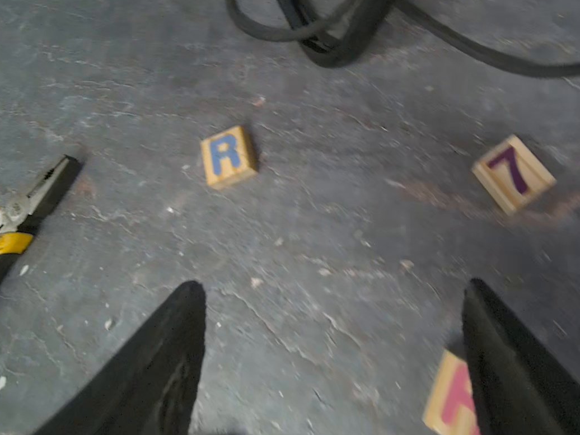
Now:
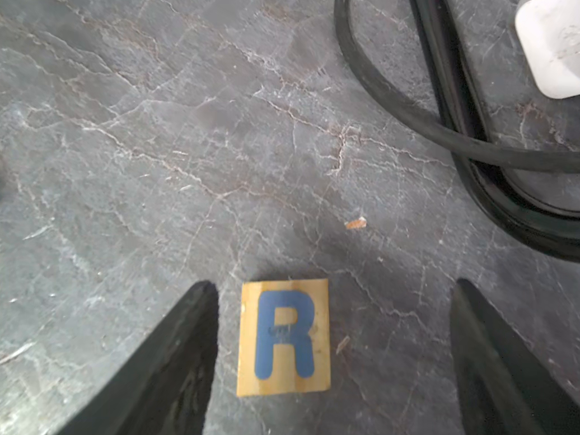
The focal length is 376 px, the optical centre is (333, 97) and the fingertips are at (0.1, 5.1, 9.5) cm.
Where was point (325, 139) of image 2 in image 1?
[235, 69]
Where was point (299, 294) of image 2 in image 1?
[228, 135]
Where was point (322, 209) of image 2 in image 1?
[240, 102]
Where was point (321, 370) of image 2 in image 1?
[244, 162]
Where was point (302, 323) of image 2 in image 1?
[231, 147]
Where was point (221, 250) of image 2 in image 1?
[194, 140]
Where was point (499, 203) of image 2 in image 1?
[322, 57]
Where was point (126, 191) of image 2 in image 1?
[143, 134]
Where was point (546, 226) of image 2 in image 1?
[335, 54]
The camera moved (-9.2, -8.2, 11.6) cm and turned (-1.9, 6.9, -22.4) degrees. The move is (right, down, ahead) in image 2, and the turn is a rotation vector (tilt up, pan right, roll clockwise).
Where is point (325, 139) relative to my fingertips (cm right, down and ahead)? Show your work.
Match in image 1: (235, 69)
Lens distortion: small
Without the rotation = (235, 69) rotated by (1.9, -6.9, 22.4) degrees = (207, 10)
Parallax in y = 10 − 139 = -129 px
Pixels from centre = 10 − 97 = -87 px
Depth = (focal length × move down − pixels from centre × move ahead) ÷ parallax = (376 × (-8.2) − (-87) × 11.6) ÷ (-129) = (-3083.2 − (-1009.2)) ÷ (-129) = -2074 ÷ (-129) = 16.1 cm
Right of the camera ≈ -0.3 cm
Down from the camera ≈ 1.6 cm
Offset = (right, down, depth) − fingertips = (-0.3, 1.6, 16.1) − (0.1, 5.1, 9.5) = (-0.4, -3.5, 6.6) cm
Between the fingers? no
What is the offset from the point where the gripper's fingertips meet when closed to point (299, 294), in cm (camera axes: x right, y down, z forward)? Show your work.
Match in image 1: (228, 135)
Lens distortion: small
Without the rotation = (228, 135) rotated by (1.9, -6.9, 22.4) degrees = (174, 70)
Parallax in y = 70 − 294 = -224 px
Pixels from centre = 70 − 97 = -27 px
Depth = (focal length × move down − pixels from centre × move ahead) ÷ parallax = (376 × (-8.2) − (-27) × 11.6) ÷ (-224) = (-3083.2 − (-313.2)) ÷ (-224) = -2770 ÷ (-224) = 12.4 cm
Right of the camera ≈ -1.1 cm
Down from the camera ≈ 6.0 cm
Offset = (right, down, depth) − fingertips = (-1.1, 6.0, 12.4) − (0.1, 5.1, 9.5) = (-1.2, 0.9, 2.9) cm
Between the fingers? no
